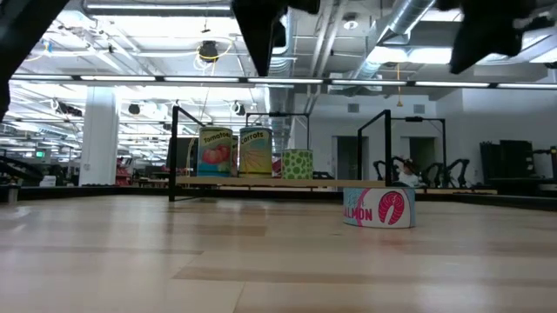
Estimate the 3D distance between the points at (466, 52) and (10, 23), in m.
0.56
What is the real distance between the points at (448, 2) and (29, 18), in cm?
56.0
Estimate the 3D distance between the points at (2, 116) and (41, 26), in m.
0.14
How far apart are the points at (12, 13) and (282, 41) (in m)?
0.35
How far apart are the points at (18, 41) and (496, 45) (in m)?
0.61
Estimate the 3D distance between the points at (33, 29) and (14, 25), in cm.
2.2
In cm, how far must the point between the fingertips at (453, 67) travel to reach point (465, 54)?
2.2
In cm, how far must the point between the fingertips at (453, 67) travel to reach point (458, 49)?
2.3
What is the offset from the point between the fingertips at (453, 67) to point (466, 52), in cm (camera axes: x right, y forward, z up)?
0.1, -2.1, 1.0
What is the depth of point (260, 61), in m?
0.34
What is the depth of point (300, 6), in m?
0.38
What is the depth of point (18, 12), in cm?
36.1
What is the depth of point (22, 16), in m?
0.36
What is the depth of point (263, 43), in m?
0.34
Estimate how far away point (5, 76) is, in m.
0.39
